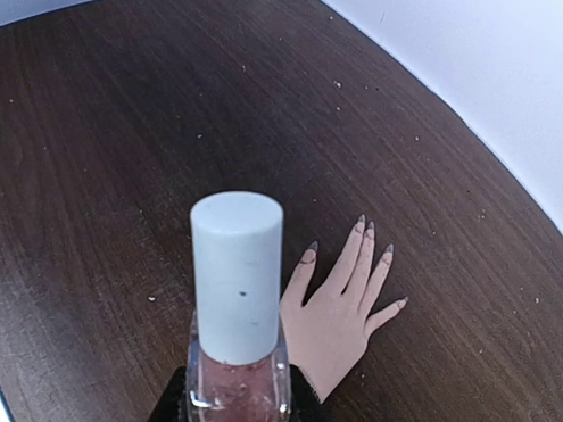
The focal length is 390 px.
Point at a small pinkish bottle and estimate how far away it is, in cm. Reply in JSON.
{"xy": [238, 372], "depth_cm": 6.8}
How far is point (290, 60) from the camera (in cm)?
55.8
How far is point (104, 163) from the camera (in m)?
0.395
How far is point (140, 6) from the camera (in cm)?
59.8
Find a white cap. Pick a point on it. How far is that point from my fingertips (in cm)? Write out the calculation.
Where the fingertips would meet: pixel (235, 386), depth ≈ 9.2 cm
White cap: pixel (236, 224), depth ≈ 6.1 cm
Ahead = object depth - fingertip depth = 6.1 - 9.2 = -3.1 cm
Right of the fingertips ≈ -0.1 cm
Down from the fingertips ≈ -4.7 cm
Distance = √(ahead² + right² + down²) = √((-3.1)² + (-0.1)² + (-4.7)²) = 5.6 cm
